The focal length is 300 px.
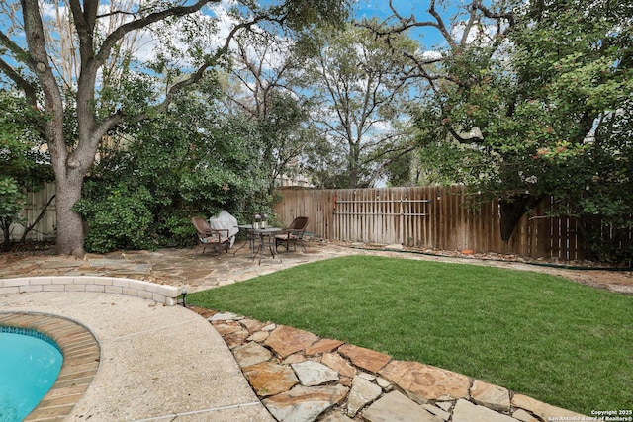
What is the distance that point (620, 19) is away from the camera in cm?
514

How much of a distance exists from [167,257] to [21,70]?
16.3ft

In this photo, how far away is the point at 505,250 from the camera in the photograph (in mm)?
6461

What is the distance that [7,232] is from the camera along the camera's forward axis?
6.56m

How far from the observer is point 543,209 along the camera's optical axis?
19.8 ft

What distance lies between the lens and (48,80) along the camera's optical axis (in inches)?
231

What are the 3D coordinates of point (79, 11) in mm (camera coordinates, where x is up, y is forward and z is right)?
(3814, 5781, -4522)

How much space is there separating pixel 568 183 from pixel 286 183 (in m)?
10.6

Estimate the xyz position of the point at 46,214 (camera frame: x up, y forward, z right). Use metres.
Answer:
(-0.10, 7.30, -6.50)

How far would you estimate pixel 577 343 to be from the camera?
7.79 ft

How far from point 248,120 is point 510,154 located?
21.2ft

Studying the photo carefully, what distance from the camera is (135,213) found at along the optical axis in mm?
6680

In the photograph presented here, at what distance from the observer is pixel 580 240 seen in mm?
5809

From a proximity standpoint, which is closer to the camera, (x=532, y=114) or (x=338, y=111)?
(x=532, y=114)

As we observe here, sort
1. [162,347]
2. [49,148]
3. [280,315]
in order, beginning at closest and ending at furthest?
[162,347] → [280,315] → [49,148]

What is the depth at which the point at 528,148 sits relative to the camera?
16.5 ft

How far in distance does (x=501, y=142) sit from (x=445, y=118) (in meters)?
1.40

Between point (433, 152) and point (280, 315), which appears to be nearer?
point (280, 315)

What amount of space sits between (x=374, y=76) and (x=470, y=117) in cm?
553

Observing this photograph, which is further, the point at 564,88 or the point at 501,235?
the point at 501,235

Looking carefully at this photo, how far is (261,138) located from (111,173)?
379cm

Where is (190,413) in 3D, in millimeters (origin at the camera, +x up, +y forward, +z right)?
(-1075, 1605, -668)

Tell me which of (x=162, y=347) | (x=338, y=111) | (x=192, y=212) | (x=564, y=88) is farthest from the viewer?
(x=338, y=111)
